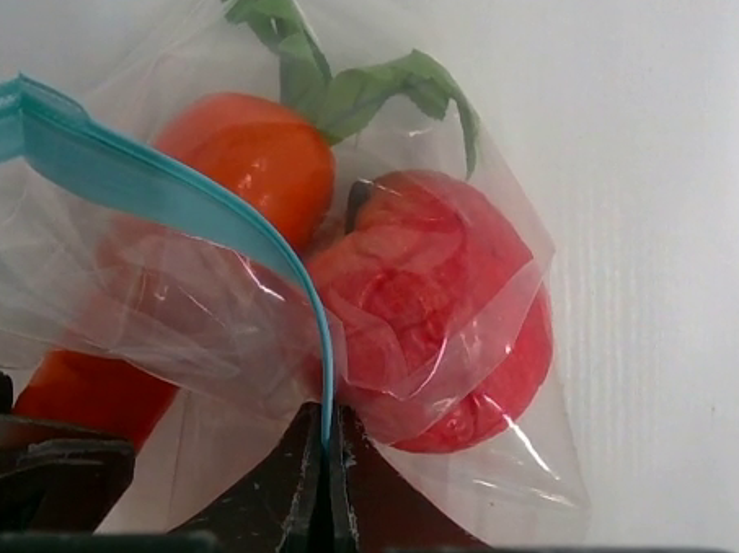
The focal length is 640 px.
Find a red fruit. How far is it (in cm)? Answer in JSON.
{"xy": [420, 287], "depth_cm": 14.3}
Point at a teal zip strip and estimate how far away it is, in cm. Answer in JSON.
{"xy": [84, 165], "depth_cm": 13.1}
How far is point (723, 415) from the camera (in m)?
0.228
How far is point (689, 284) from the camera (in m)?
0.218
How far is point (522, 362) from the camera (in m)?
0.153
